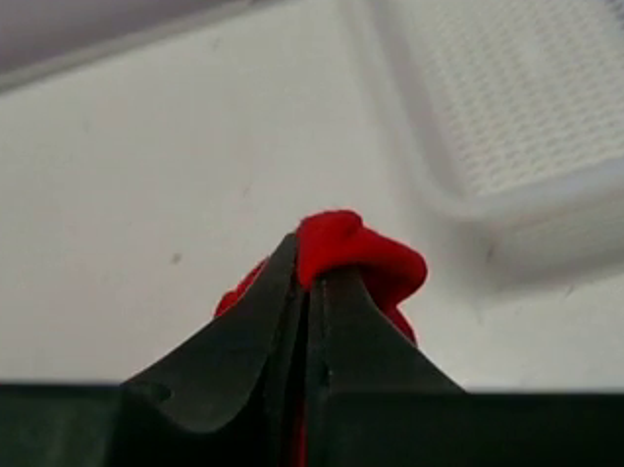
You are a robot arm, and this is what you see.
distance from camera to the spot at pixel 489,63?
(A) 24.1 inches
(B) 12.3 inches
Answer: (A)
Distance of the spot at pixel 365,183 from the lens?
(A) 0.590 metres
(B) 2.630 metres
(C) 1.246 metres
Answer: (A)
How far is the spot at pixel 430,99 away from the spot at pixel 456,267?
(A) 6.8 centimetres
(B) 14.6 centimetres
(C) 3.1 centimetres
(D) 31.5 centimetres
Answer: (B)
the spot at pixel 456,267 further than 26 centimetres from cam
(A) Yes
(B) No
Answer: (A)
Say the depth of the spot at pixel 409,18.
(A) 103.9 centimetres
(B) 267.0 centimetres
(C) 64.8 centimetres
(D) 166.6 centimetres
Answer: (C)
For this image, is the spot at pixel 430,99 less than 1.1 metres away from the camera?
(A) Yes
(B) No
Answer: (A)
